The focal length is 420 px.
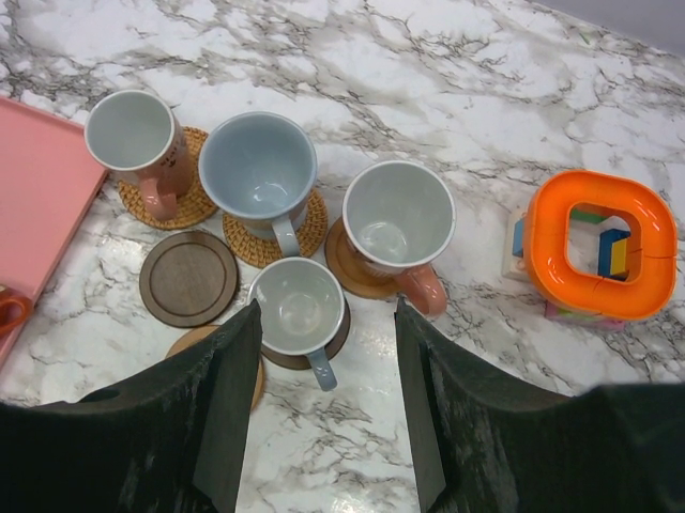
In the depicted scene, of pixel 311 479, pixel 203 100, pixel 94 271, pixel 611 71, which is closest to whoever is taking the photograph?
pixel 311 479

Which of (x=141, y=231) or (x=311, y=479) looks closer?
(x=311, y=479)

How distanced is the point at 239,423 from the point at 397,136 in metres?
0.372

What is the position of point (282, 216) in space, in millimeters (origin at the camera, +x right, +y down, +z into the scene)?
(-46, -31, 308)

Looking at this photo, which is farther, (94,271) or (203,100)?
(203,100)

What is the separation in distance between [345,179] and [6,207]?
0.322 m

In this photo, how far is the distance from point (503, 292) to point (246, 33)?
38.3cm

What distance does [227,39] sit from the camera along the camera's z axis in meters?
0.450

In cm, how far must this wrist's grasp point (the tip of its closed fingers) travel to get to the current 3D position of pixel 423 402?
5.8

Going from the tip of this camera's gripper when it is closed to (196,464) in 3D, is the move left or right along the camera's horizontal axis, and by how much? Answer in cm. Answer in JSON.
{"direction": "left", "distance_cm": 2.4}

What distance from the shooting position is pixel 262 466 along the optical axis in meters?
0.356

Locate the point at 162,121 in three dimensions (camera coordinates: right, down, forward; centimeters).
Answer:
(-14.8, -11.1, 33.6)

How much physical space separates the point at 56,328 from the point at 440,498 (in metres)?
0.401

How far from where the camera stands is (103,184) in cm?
40.5

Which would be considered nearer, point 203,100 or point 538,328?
point 538,328

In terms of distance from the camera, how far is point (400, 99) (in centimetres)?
44.4

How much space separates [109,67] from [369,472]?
1.556 feet

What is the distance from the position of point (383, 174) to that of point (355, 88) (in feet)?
0.570

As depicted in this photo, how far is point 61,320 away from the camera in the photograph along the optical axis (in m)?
0.374

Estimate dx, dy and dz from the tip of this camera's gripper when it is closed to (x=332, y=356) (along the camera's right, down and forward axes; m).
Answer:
(-0.006, 0.067, 0.225)

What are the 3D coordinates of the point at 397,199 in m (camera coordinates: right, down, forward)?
(0.044, -0.050, 0.354)

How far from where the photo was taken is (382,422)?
369 millimetres

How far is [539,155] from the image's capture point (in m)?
0.438

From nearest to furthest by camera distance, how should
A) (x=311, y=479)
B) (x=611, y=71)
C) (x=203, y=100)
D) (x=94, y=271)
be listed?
(x=311, y=479) → (x=94, y=271) → (x=203, y=100) → (x=611, y=71)

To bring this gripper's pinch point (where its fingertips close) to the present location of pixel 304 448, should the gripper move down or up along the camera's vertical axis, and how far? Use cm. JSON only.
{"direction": "down", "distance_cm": 14.4}

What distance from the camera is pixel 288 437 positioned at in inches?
14.26

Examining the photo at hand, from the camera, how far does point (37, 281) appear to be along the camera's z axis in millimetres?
377
